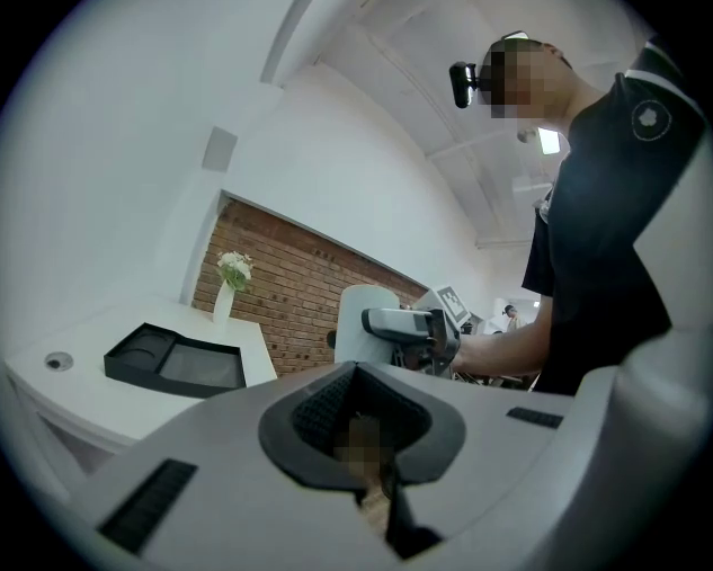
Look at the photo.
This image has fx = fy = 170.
<question>Does the spot at (354,303) or the point at (347,258) sit farther from the camera?</question>
<answer>the point at (347,258)</answer>
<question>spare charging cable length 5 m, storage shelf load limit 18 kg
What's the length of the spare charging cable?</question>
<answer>5 m</answer>
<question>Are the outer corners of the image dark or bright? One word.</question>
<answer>Dark</answer>
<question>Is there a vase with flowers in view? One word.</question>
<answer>Yes</answer>
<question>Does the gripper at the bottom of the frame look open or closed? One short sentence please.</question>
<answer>It's hard to tell from this view whether the gripper is open or closed.</answer>
<question>depth of the point at (242,385)
[m] Roughly is fine.</question>
<answer>0.3 m</answer>
<question>Give me the depth of the point at (361,231). [m] Roughly is fine.</question>
<answer>1.3 m</answer>
